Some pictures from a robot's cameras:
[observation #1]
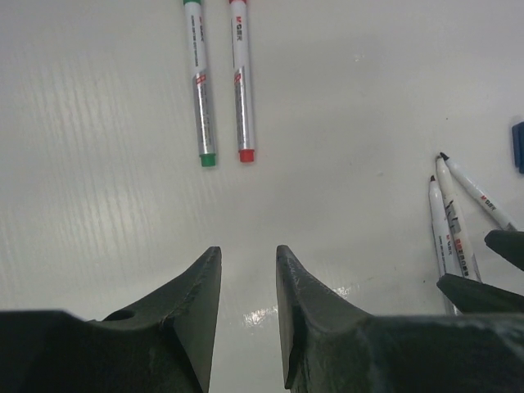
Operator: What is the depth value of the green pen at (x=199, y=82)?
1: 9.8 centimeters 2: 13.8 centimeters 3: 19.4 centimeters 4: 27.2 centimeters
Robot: 3
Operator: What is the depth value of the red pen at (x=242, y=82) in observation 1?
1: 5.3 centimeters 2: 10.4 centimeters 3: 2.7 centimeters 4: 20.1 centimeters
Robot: 4
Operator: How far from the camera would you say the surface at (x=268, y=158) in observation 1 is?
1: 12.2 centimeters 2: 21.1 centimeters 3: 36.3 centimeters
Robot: 2
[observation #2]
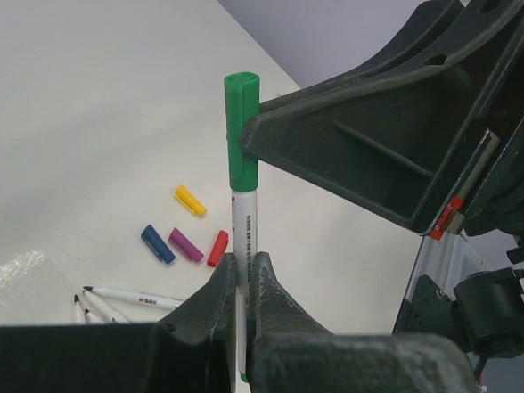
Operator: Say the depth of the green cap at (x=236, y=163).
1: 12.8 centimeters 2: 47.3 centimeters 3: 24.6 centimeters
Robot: 1
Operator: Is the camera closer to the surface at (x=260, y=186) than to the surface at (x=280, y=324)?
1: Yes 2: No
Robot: 2
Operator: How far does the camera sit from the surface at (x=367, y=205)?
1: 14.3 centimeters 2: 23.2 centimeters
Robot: 1
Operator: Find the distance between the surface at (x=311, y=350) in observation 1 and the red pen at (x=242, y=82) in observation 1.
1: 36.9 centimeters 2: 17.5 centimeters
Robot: 2
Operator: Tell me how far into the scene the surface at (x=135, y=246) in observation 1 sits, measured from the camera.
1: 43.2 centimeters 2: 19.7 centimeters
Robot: 2
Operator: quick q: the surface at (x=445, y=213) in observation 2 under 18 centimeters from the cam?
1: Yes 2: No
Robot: 1
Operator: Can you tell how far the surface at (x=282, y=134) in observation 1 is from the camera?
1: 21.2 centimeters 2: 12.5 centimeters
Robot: 1
